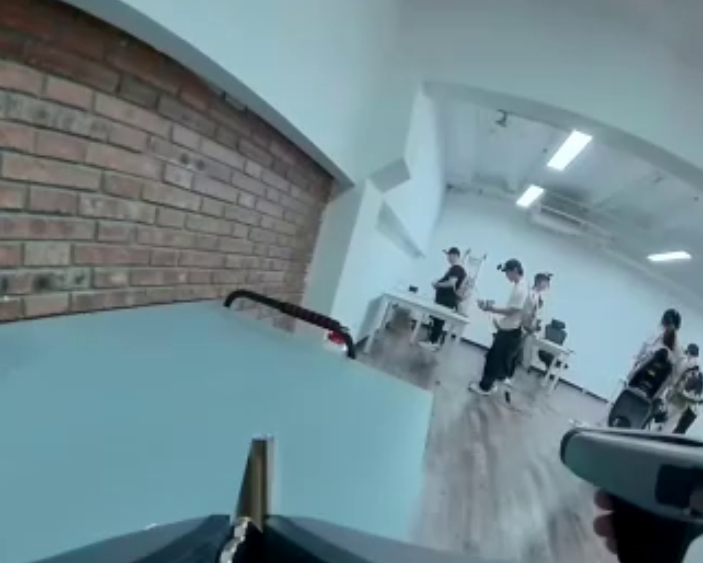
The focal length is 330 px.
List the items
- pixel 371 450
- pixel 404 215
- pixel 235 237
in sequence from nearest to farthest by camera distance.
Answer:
1. pixel 371 450
2. pixel 235 237
3. pixel 404 215

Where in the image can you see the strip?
[255, 483]

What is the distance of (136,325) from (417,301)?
3905mm

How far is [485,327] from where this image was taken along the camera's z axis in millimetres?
6325

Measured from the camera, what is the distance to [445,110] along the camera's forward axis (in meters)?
4.14

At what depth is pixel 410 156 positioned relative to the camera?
1993 mm

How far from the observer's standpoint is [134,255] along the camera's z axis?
75.0 centimetres

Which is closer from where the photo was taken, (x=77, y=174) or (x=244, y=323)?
(x=77, y=174)

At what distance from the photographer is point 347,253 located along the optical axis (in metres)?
1.92

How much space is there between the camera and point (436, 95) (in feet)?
6.75

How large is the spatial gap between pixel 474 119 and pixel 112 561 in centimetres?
491.3

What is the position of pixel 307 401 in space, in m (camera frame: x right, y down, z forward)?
(-0.075, 0.225, 0.590)

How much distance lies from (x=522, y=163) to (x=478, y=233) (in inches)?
63.74

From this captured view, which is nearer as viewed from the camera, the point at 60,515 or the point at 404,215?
the point at 60,515

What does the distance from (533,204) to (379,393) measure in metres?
6.52

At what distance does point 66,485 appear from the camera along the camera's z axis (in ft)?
0.66

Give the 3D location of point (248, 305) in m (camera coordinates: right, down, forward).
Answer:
(-0.440, 0.097, 1.386)

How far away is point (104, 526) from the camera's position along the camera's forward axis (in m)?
0.18
